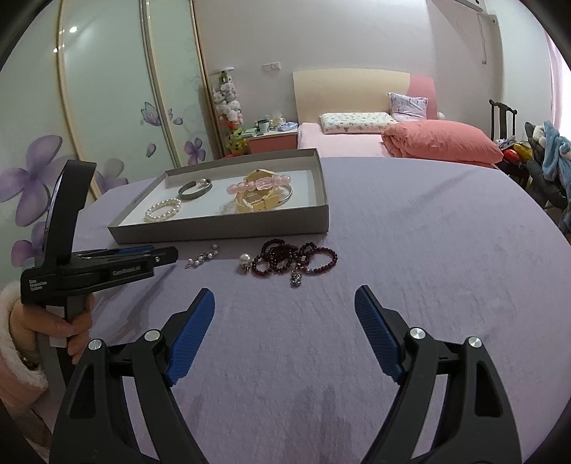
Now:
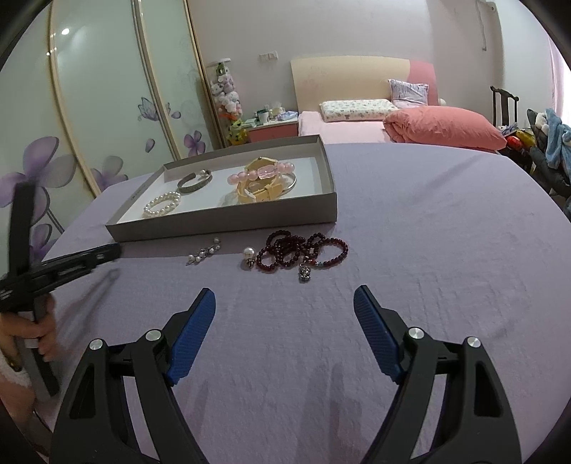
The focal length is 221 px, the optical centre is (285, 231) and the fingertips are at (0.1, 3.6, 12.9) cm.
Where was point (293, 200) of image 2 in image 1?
[288, 210]
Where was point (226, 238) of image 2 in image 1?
[223, 244]
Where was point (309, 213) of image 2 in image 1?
[302, 224]
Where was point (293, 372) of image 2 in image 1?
[283, 371]
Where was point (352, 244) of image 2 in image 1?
[342, 253]
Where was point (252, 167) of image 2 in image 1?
[251, 179]
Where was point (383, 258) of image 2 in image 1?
[371, 267]
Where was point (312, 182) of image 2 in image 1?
[306, 194]
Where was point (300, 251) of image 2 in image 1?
[293, 258]
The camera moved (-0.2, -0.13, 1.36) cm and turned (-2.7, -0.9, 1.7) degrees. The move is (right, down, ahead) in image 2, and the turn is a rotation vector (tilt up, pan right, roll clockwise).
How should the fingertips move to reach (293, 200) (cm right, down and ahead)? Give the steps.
Same point in image 1: (288, 210)
Lens distortion: small
Corrected for the turn = (288, 210) rotated by (2.7, 0.9, -1.7) degrees = (291, 199)
Parallax in x = 291 - 293 = -2 px, too small to triangulate
Estimated depth ≈ 20.4 cm
Right of the camera ≈ 0.8 cm
Down from the camera ≈ -3.0 cm
Offset = (right, down, depth) - fingertips = (0.8, -3.0, 20.4) - (0.1, 3.6, 12.9) = (0.7, -6.6, 7.5) cm
Between the fingers? no
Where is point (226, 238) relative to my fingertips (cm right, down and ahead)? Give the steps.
Same point in image 1: (223, 244)
Lens distortion: small
Corrected for the turn = (223, 244) rotated by (2.7, 0.9, -1.7) degrees = (227, 235)
Parallax in y = 235 - 238 = -3 px, too small to triangulate
Estimated depth ≈ 23.3 cm
Right of the camera ≈ -6.4 cm
Down from the camera ≈ 0.7 cm
Offset = (right, down, depth) - fingertips = (-6.4, 0.7, 23.3) - (0.1, 3.6, 12.9) = (-6.5, -2.9, 10.4) cm
Between the fingers? no
